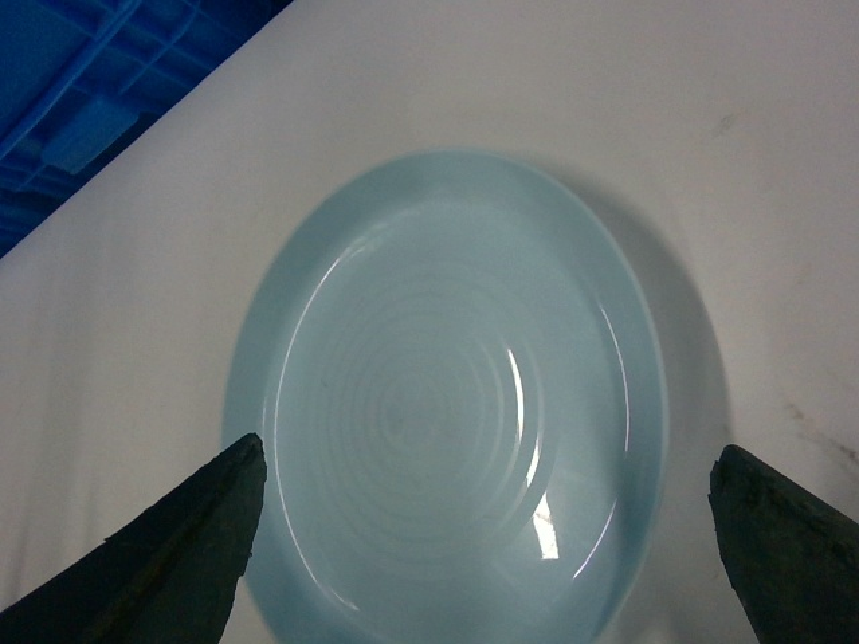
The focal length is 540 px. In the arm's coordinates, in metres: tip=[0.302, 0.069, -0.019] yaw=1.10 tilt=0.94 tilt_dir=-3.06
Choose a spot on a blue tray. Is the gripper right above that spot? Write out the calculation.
Blue tray: at (87, 87)
Spot straight below the gripper: (604, 462)
Offset right in the picture ≈ -0.324 m
Offset up in the picture ≈ 0.240 m
Picture right, in the arm's axes = (cos(yaw), sin(yaw)) = (cos(1.10), sin(1.10)) = (0.454, 0.891)
Picture up, in the arm's axes = (-sin(yaw), cos(yaw)) = (-0.891, 0.454)
Move = offset right × picture right + offset up × picture up = -0.324 × (0.454, 0.891) + 0.240 × (-0.891, 0.454) = (-0.361, -0.180) m
Goal = tip + move = (0.302, 0.069) + (-0.361, -0.180) = (-0.059, -0.111) m
Distance to move = √((-0.361)² + (-0.180)²) = 0.403 m
Lined up (within 0.02 m)? 0.403 ≥ 0.02, so no
